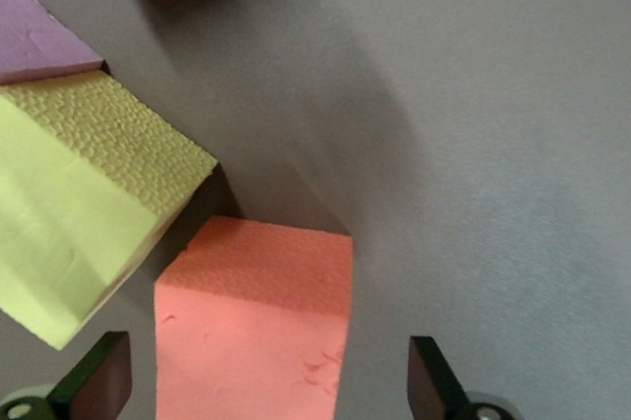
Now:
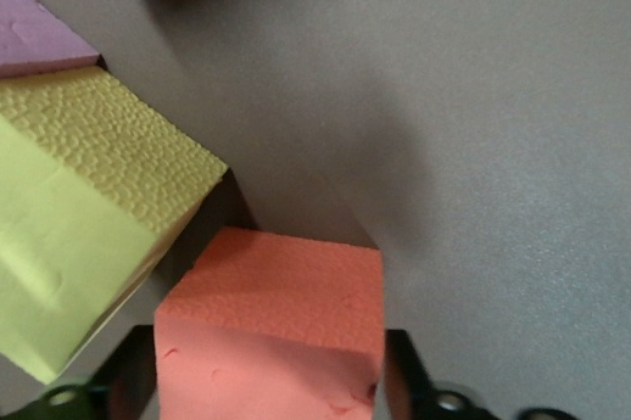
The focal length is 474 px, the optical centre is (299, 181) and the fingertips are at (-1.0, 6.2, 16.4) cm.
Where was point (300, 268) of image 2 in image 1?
[280, 250]
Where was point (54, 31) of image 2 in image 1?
[64, 38]
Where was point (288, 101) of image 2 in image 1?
[271, 104]
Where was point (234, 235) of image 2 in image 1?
[223, 222]
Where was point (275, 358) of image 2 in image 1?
[257, 323]
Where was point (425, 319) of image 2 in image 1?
[392, 298]
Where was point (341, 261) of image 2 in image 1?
[317, 244]
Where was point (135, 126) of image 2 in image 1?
[136, 124]
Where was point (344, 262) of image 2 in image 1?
[319, 245]
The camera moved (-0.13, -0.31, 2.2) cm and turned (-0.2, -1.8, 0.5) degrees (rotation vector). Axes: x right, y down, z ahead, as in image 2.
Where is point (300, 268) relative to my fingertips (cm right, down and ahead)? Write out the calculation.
Same point in image 1: (280, 250)
Lens distortion: small
With the camera's turn undone = (280, 250) rotated by (0.2, 1.8, -0.5) degrees = (296, 248)
Disparity in y = 248 - 268 = -20 px
Pixels from centre = 248 - 181 = 67 px
Depth = (focal length × move down - pixels from centre × move ahead) / disparity = (474 × (-0.31) - 67 × 2.2) / (-20) = (-146.94 - 147.4) / (-20) = -294.34 / (-20) = 14.7 cm
Right of the camera = (x - centre x) × depth / focal length = (300 - 299) × 14.7 / 474 = 0.0 cm
Down from the camera = (y - centre y) × depth / focal length = (268 - 181) × 14.7 / 474 = 2.7 cm
Offset = (right, down, depth) - fingertips = (0.0, 2.7, 14.7) - (-1.0, 6.2, 16.4) = (1.0, -3.5, -1.7) cm
Would closing now pinch that exact spot? no
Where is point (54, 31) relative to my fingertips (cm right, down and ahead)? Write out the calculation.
Same point in image 1: (64, 38)
Lens distortion: small
With the camera's turn undone = (64, 38) rotated by (0.2, 1.8, -0.5) degrees = (81, 40)
Disparity in x = 81 - 54 = 27 px
Pixels from centre = 81 - 299 = -218 px
Depth = (focal length × move right - pixels from centre × move ahead) / disparity = (474 × (-0.13) - (-218) × 2.2) / 27 = (-61.62 - (-479.6)) / 27 = 417.98 / 27 = 15.5 cm
Right of the camera = (x - centre x) × depth / focal length = (54 - 299) × 15.5 / 474 = -8.0 cm
Down from the camera = (y - centre y) × depth / focal length = (31 - 181) × 15.5 / 474 = -4.9 cm
Offset = (right, down, depth) - fingertips = (-8.0, -4.9, 15.5) - (-1.0, 6.2, 16.4) = (-7.0, -11.1, -0.9) cm
Would closing now pinch that exact spot? no
